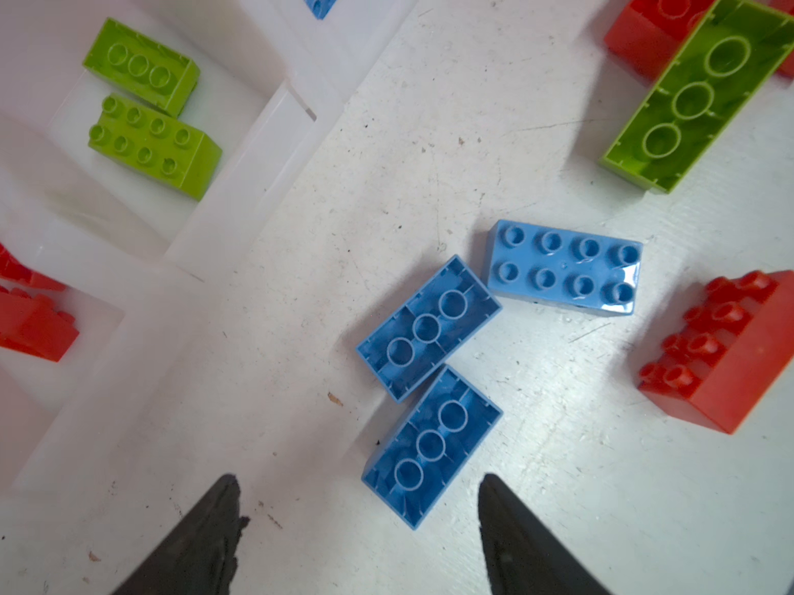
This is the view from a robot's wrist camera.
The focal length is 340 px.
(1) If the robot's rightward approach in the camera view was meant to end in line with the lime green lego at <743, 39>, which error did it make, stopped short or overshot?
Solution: Stopped short.
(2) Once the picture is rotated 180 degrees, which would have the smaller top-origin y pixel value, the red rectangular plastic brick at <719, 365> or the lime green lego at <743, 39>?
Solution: The red rectangular plastic brick.
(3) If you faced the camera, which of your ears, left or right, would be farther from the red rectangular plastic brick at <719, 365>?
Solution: Right.
